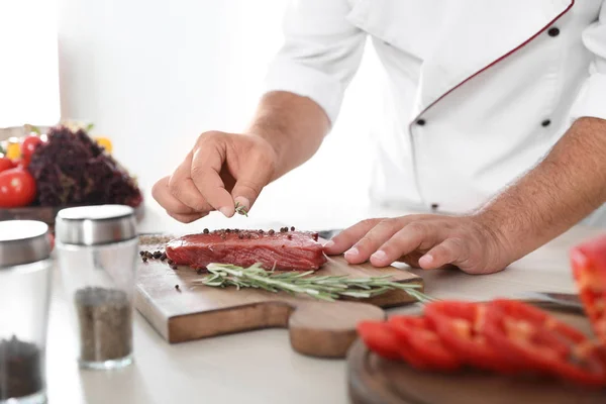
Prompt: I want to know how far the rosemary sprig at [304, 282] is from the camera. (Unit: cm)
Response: 98.0 centimeters

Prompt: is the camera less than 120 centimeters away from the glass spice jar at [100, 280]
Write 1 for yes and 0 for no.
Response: 1

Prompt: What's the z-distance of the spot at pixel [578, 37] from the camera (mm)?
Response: 1385 millimeters

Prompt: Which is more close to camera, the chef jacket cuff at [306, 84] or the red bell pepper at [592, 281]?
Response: the red bell pepper

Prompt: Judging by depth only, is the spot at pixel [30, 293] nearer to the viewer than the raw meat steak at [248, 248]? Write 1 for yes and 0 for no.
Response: 1

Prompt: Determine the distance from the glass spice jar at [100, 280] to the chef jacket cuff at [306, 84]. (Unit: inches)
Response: 31.0 inches

